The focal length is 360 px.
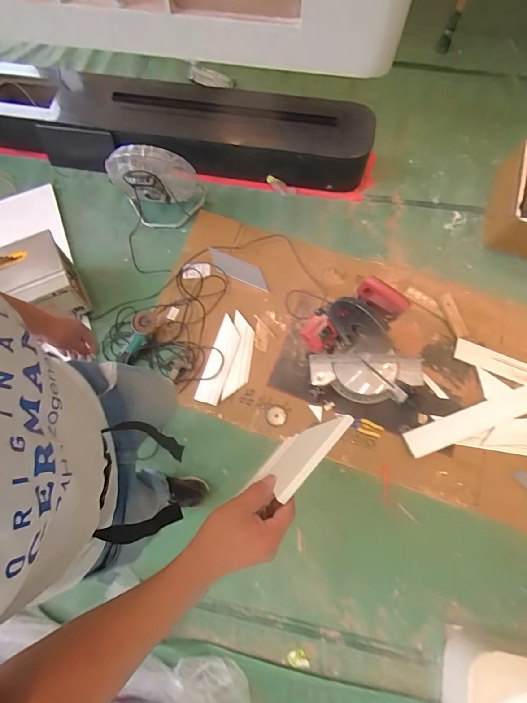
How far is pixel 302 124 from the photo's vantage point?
170.7cm

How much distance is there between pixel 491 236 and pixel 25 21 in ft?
6.918

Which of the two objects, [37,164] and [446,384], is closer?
[446,384]

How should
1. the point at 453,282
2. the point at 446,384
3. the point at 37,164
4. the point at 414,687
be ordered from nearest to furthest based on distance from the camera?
the point at 414,687, the point at 446,384, the point at 453,282, the point at 37,164

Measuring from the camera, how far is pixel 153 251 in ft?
5.814

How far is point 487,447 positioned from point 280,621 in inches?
39.37

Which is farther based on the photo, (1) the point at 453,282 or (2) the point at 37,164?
(2) the point at 37,164

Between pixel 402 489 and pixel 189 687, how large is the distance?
0.976 meters

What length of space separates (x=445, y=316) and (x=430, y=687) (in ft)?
4.393

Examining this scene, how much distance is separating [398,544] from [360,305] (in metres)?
0.870

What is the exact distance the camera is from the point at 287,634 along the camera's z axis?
1.232 metres

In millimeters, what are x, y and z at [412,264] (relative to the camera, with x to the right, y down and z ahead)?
(697, -408, 1701)

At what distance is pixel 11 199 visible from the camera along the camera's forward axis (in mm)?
1801

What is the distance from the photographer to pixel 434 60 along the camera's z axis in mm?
2180

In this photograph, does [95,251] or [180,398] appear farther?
[95,251]

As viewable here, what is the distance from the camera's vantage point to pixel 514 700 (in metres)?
1.047

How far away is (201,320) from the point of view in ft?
5.320

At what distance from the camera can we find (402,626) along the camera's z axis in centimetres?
123.1

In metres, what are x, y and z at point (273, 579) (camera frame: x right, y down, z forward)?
(0.034, 0.820, 1.293)

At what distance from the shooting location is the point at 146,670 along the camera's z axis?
1138 mm

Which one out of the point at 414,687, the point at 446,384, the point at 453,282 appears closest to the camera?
the point at 414,687

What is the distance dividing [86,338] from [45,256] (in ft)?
2.827

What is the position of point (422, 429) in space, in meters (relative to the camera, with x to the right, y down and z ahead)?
(0.626, 0.305, 1.432)
